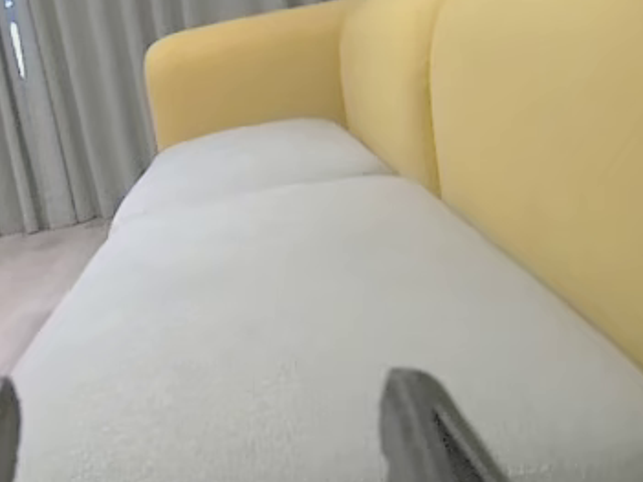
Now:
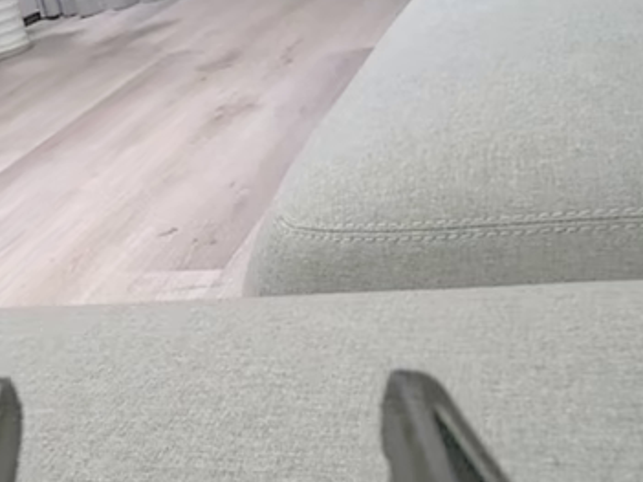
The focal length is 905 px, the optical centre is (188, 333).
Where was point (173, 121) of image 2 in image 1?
out of view
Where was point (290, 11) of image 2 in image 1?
out of view
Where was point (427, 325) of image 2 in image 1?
out of view
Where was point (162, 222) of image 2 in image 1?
out of view
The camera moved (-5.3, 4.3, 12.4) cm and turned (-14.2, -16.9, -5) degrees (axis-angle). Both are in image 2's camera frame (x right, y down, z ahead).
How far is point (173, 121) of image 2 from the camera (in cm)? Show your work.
Match in image 1: out of view, so can't triangulate
Estimated depth ≈ 205.6 cm
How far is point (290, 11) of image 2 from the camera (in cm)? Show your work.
Match in image 1: out of view, so can't triangulate
Estimated depth ≈ 285.9 cm
